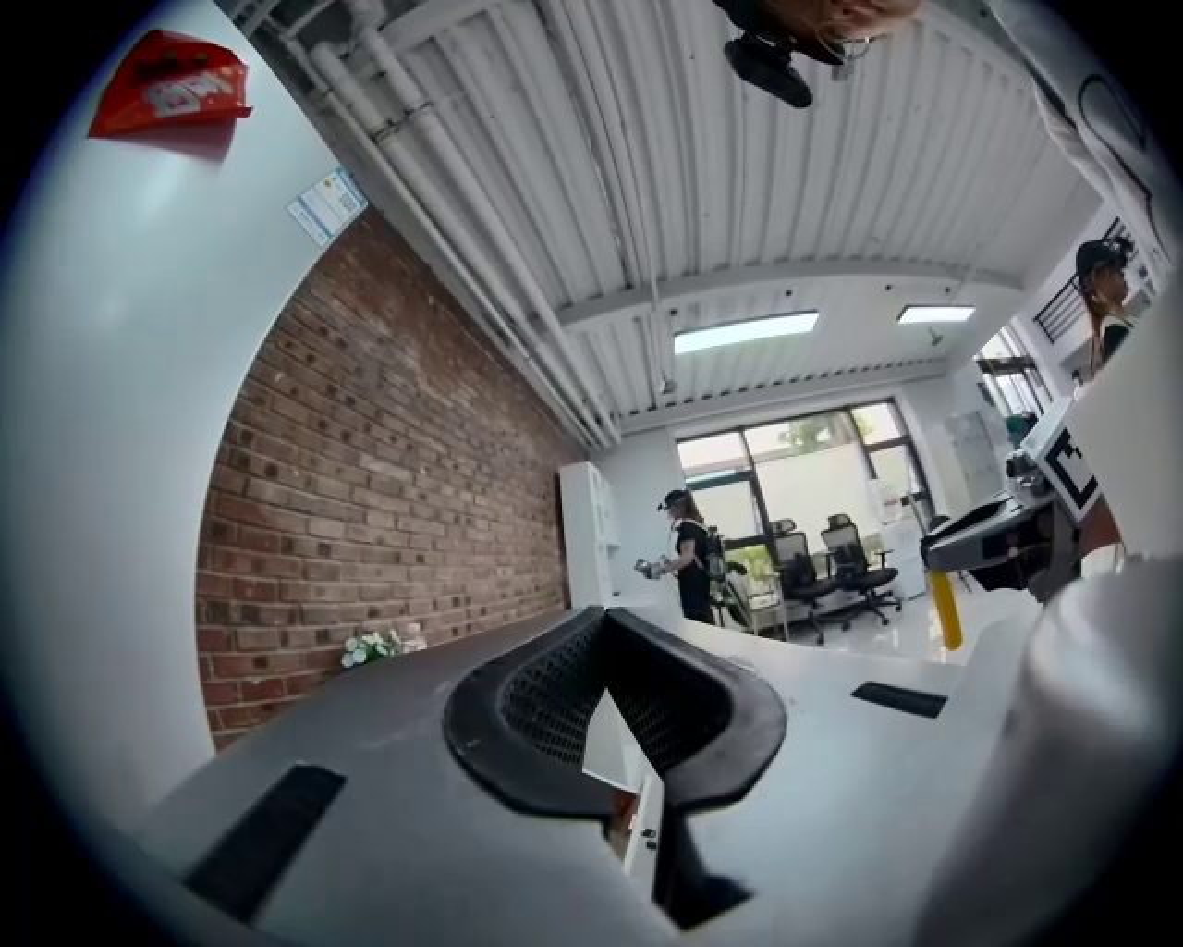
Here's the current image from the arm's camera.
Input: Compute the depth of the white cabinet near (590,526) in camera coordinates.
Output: 209.6cm.
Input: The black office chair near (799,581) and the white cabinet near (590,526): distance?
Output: 231.1cm.
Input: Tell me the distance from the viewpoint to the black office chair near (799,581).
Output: 246.7cm.
